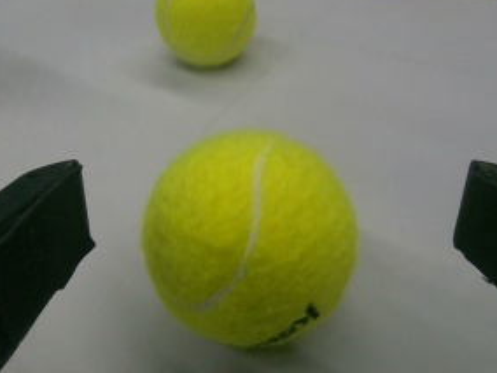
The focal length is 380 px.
**Question:** Can you estimate how wide the yellow tennis ball at pixel (251,232) actually is? Tell me briefly.
**Answer:** Roughly 58 millimetres.

